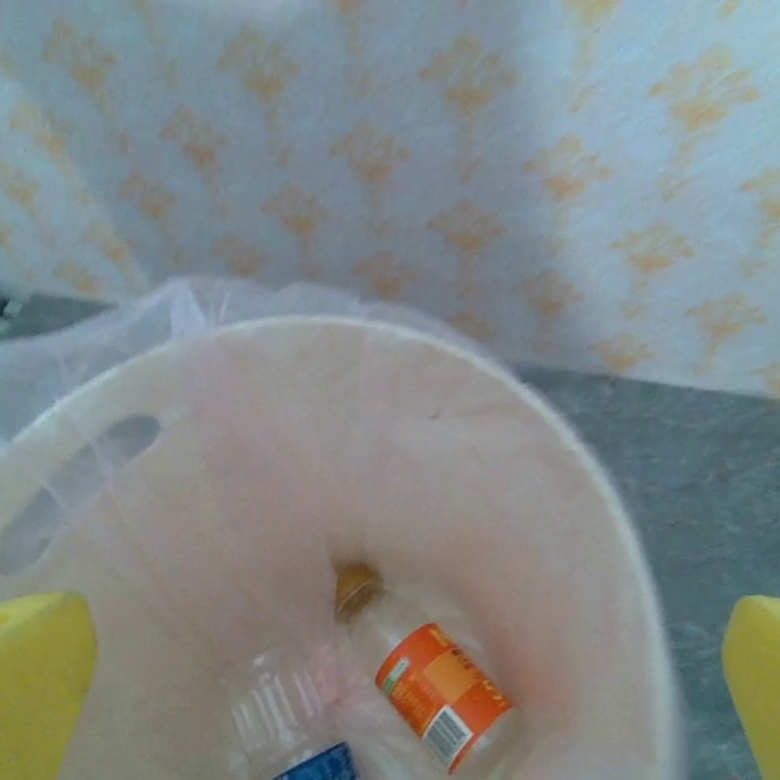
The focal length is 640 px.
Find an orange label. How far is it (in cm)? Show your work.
Position in the image: (428, 678)
Edge pixels: (397, 649), (480, 736)
Apparent span = √((480 − 397)² + (736 − 649)²) = 120 px
Physical span ≈ 7.8 cm
Depth = focal length × physical span ÷ apparent span = 640 × 7.8 ÷ 120 = 41.6 cm
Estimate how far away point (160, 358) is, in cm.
27.3
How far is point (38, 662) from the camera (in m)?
0.081
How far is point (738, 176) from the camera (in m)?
0.409
